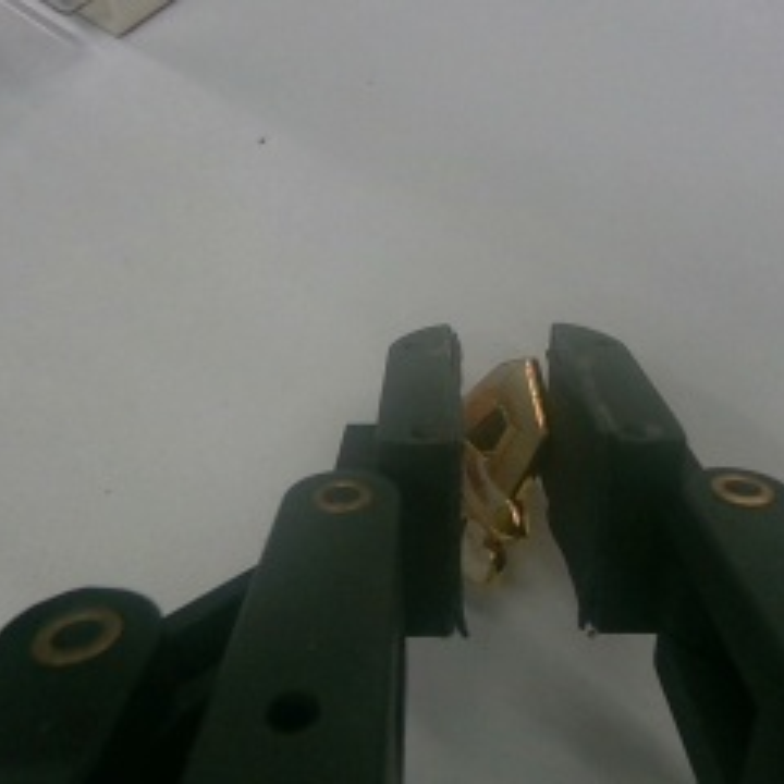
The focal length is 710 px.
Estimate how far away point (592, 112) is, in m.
0.160
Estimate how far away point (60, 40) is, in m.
0.187
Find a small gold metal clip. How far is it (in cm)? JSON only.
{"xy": [504, 416], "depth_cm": 10.2}
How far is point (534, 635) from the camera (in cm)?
10.8
